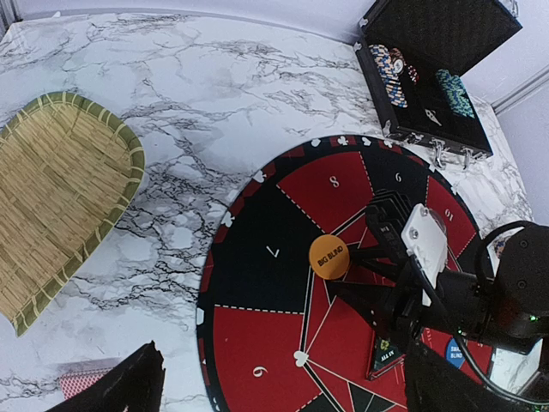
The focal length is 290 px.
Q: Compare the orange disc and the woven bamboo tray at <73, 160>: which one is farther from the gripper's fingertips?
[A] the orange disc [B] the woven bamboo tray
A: B
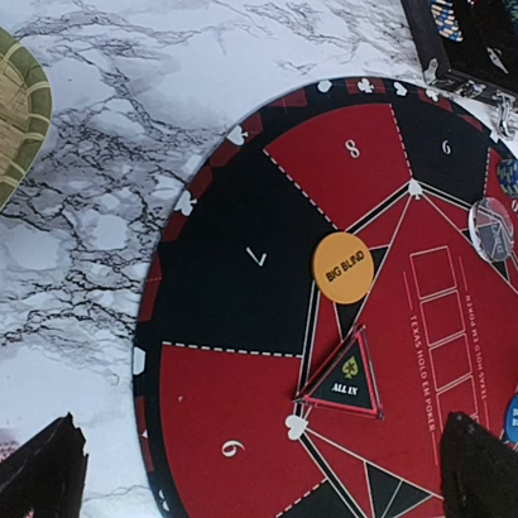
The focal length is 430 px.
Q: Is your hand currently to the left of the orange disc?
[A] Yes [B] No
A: A
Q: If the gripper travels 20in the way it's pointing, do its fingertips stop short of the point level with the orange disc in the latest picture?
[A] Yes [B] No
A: B
